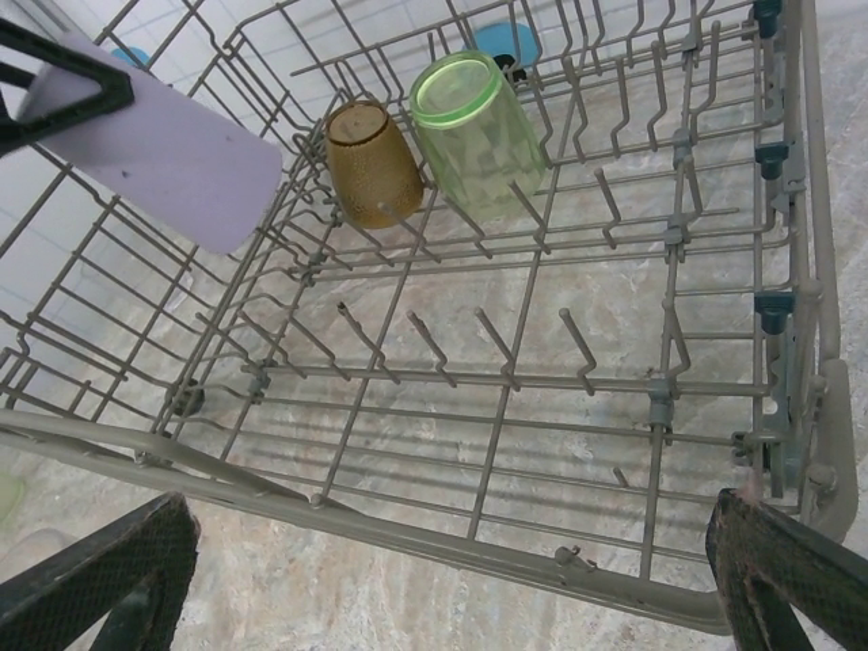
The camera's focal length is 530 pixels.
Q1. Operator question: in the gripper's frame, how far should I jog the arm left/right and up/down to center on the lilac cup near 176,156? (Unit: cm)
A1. Shift 15.7 cm left and 2.8 cm up.

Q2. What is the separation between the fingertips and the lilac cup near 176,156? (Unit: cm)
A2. 29.2 cm from the fingertips.

